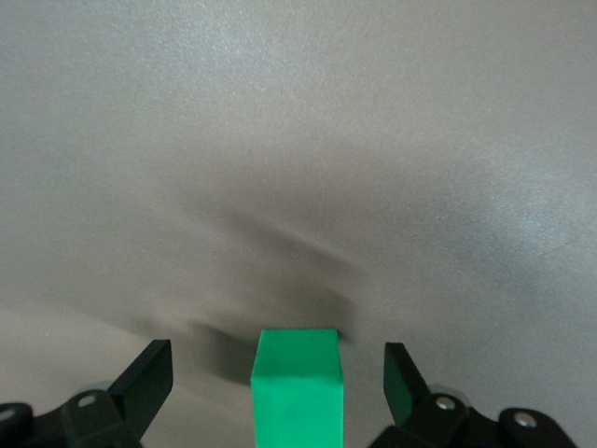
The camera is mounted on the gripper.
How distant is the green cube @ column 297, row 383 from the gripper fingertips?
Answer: The fingertips are 4.9cm from the green cube @ column 297, row 383.
